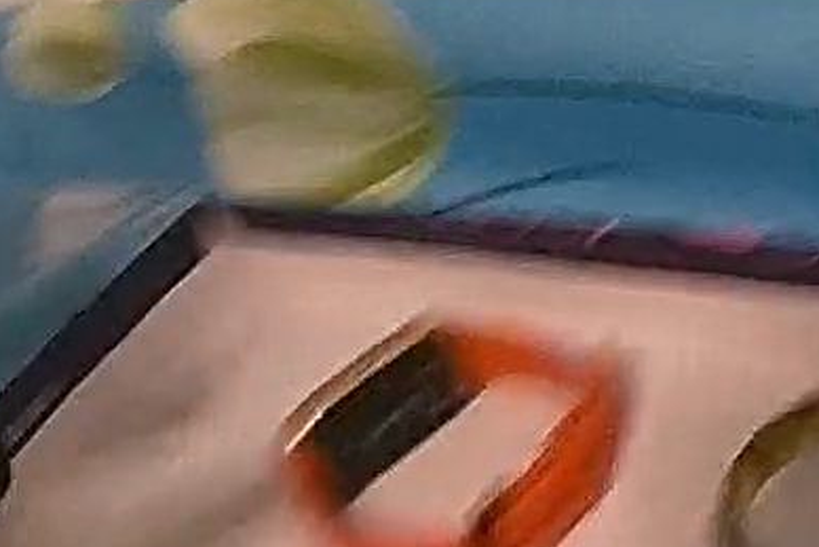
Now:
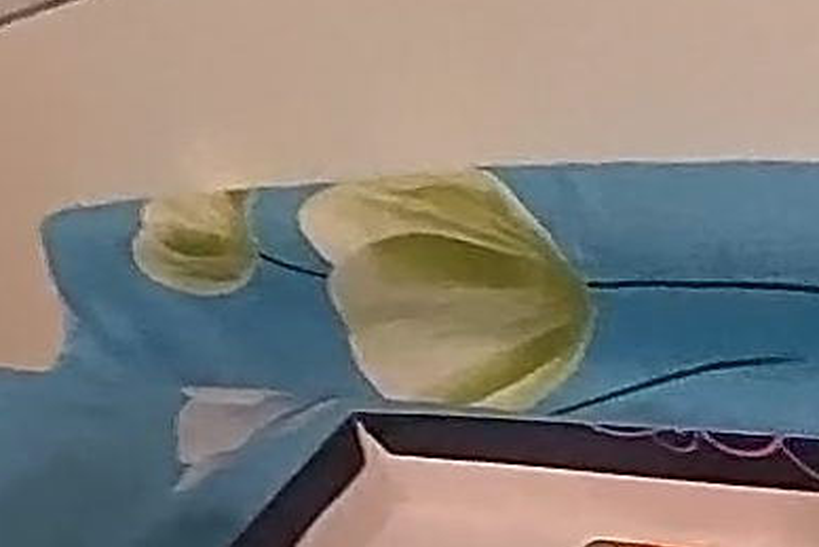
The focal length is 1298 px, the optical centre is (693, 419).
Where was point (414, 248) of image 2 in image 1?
[279, 53]
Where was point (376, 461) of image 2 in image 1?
[216, 248]
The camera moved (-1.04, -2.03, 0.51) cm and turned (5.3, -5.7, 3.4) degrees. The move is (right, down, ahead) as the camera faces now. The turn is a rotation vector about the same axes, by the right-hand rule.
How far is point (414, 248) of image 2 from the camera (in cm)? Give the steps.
Same point in image 1: (279, 53)
Lens distortion: too large to triangulate
Depth by eye ~ 42.4 cm
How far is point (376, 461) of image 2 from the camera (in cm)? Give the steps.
Same point in image 1: (216, 248)
Lens distortion: too large to triangulate
Depth by eye ~ 34.6 cm
